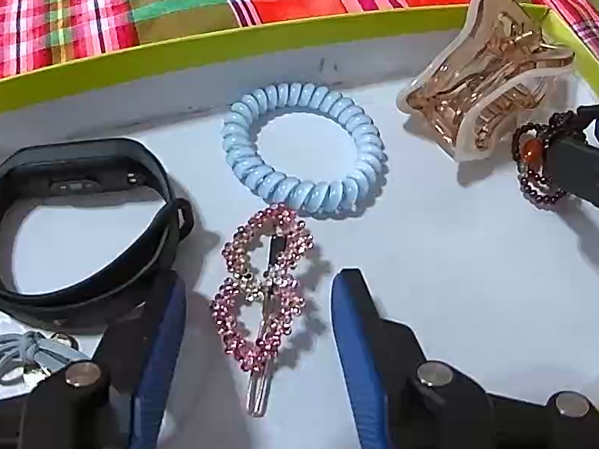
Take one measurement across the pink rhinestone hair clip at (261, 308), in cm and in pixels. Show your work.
Physical size ≈ 2.4 cm
Endpoints: (214, 299), (297, 316)
Apparent size = √((297 - 214)² + (316 - 299)²) = 85 px
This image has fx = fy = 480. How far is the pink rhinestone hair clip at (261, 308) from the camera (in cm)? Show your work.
Depth = focal length · physical size / apparent size = 480 · 2.4 / 85 = 13.6 cm
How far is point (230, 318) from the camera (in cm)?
12.5
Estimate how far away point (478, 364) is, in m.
0.12
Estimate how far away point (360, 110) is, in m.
0.17
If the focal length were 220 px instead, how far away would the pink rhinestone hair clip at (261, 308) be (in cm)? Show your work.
Depth = focal length · physical size / apparent size = 220 · 2.4 / 85 = 6.2 cm
